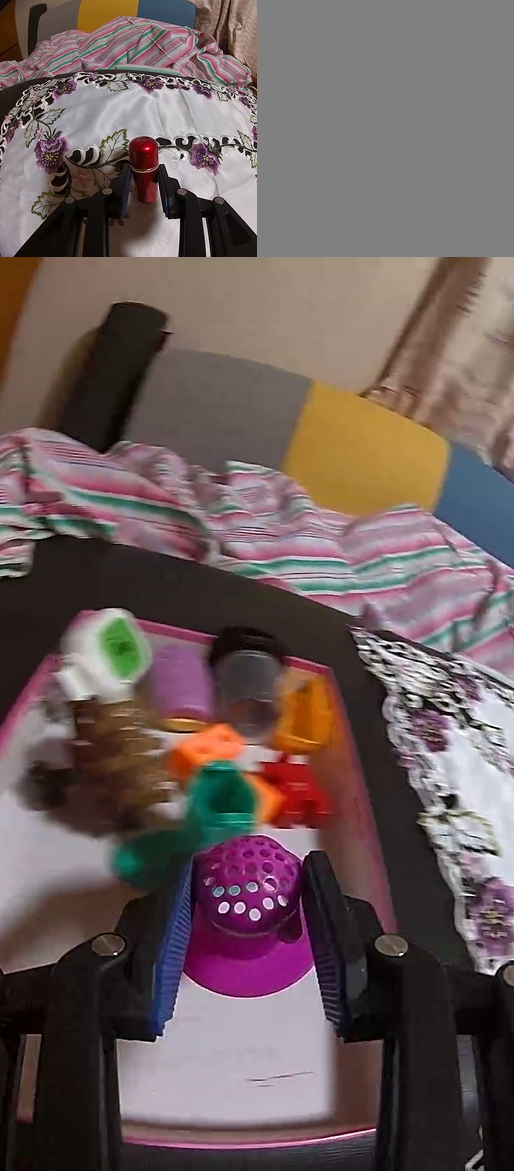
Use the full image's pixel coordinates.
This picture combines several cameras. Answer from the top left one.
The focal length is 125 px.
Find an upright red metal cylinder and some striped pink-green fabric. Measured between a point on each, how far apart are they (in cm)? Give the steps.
Upright red metal cylinder: pixel (143, 165), depth ≈ 10.3 cm
Striped pink-green fabric: pixel (134, 43), depth ≈ 38.7 cm
Offset across the image ≈ 37.9 cm
Depth offset = 38.7 − 10.3 = 28.4 cm
Total distance = √(offset across the image² + depth offset²) = √(37.9² + 28.4²) = 47.4 cm
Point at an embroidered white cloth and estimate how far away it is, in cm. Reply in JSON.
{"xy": [144, 118], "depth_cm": 20.1}
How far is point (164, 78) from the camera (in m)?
0.282
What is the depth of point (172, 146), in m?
0.178
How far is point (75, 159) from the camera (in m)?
0.145
